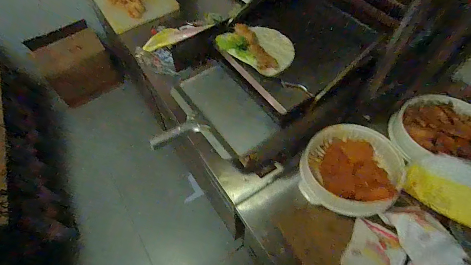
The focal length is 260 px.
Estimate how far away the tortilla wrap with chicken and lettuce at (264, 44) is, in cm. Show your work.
Opposite edges: (224, 33), (285, 70)
Actual span ~ 19.0 cm
Apparent span = sqrt((285 - 224)**2 + (70 - 33)**2) = 71 px
Distance from the camera = focal length * actual span / apparent span = 260 * 19.0 / 71 = 69.6 cm
